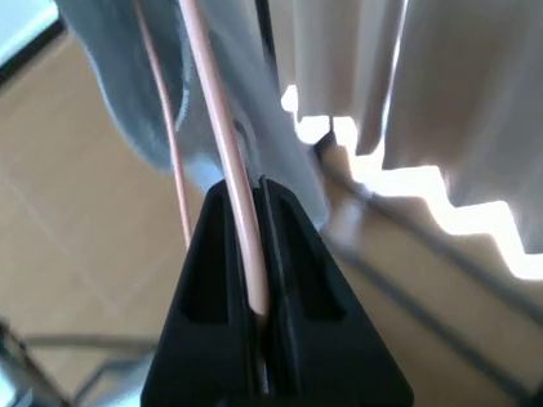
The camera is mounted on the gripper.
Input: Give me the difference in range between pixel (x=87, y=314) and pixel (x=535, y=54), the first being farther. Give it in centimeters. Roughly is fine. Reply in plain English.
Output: Close to 50 cm.
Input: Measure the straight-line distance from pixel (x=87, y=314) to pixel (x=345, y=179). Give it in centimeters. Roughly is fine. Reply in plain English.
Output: I get 82 cm.
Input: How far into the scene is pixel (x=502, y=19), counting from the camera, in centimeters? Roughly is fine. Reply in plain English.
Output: Pixel (x=502, y=19) sits about 61 cm away.
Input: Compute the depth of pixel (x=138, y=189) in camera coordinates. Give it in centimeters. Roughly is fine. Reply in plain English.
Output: It's roughly 126 cm from the lens.
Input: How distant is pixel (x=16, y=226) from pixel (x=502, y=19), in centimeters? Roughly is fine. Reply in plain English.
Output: ~139 cm
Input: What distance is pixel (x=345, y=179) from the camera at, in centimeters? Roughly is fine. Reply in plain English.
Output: It's about 115 cm away.
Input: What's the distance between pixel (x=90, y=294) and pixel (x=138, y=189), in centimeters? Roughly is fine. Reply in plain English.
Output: Approximately 34 cm.
